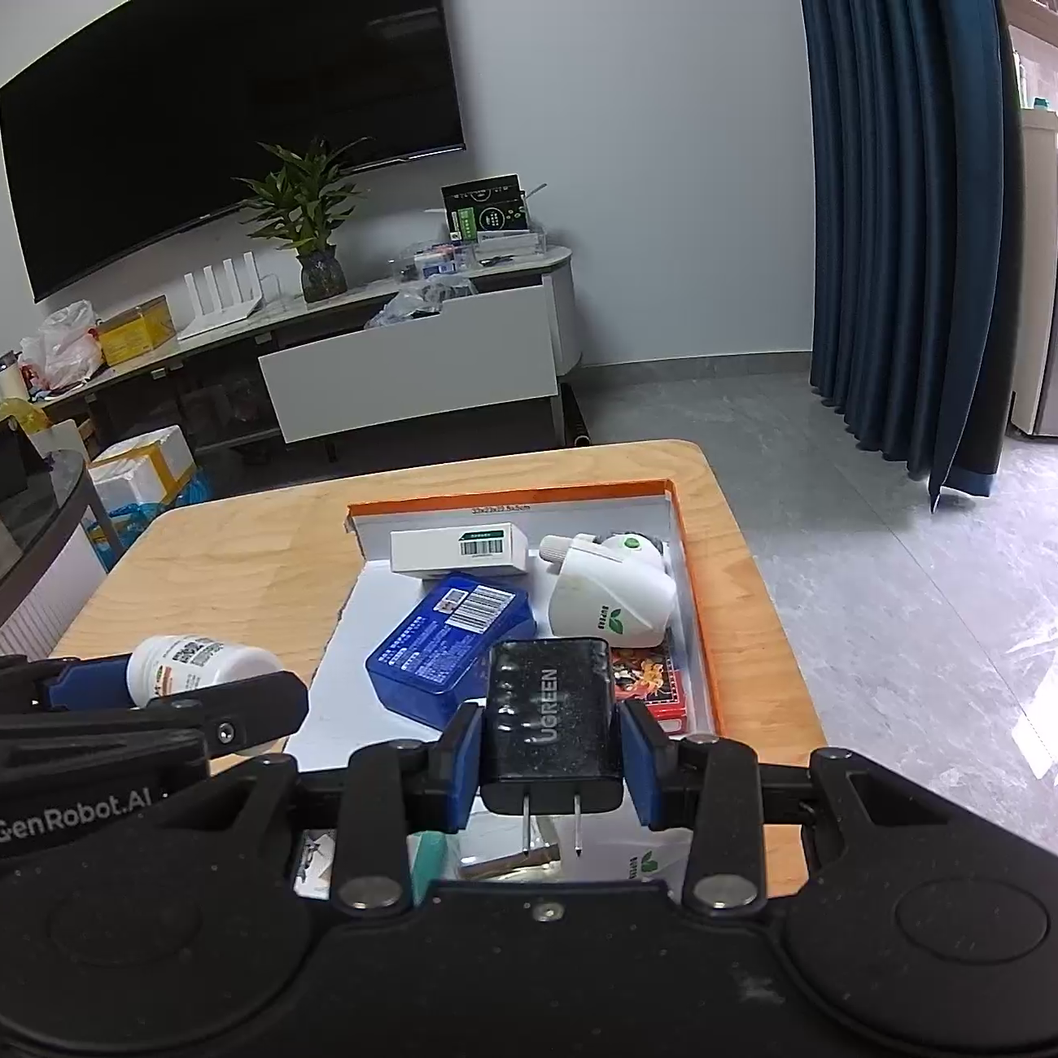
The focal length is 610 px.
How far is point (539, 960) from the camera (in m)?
0.047
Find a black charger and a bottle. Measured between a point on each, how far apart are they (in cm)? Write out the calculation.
Black charger: at (550, 747), depth ≈ 12.8 cm
Bottle: at (614, 589), depth ≈ 28.3 cm
Difference in the image plane ≈ 4.2 cm
Depth difference = 28.3 − 12.8 = 15.5 cm
Total distance = √(difference in the image plane² + depth difference²) = √(4.2² + 15.5²) = 16.1 cm
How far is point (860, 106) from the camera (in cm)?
87.0
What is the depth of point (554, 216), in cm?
136.1
